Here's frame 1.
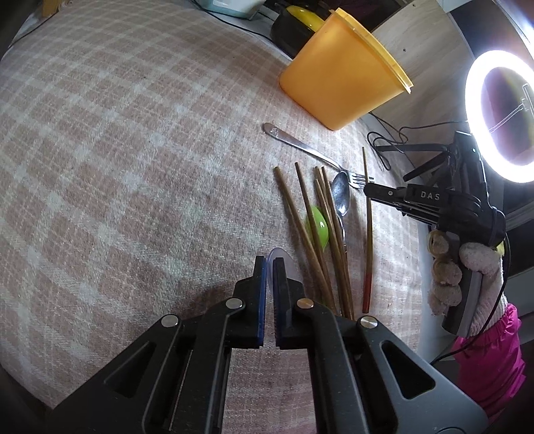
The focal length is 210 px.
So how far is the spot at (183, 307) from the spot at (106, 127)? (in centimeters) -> approximately 13.9 centimetres
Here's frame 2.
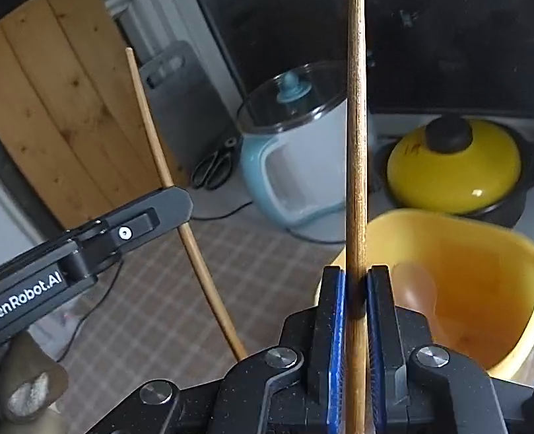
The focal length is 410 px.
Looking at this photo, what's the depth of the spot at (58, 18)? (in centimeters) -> approximately 53.4 centimetres
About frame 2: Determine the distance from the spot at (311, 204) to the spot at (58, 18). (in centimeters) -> approximately 49.6 centimetres
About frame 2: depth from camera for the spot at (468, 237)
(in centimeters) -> approximately 25.5 centimetres
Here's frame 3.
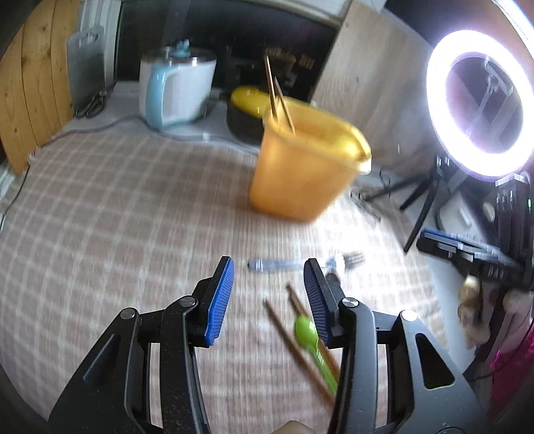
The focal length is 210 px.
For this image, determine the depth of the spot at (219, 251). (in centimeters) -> approximately 24.7 centimetres
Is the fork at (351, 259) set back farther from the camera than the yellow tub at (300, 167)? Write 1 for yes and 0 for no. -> 1
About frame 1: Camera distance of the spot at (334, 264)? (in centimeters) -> approximately 18.7 centimetres
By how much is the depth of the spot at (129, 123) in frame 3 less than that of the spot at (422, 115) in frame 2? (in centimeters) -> 22.2 centimetres
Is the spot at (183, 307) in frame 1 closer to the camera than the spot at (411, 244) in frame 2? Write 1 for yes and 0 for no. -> 1
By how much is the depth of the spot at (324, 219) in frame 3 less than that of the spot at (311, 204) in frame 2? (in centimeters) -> 17.9 centimetres
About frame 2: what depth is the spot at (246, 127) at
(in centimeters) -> approximately 48.7 centimetres
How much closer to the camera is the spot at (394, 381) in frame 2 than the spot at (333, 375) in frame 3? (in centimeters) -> 10.5 centimetres
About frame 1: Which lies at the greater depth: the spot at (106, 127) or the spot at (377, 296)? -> the spot at (377, 296)
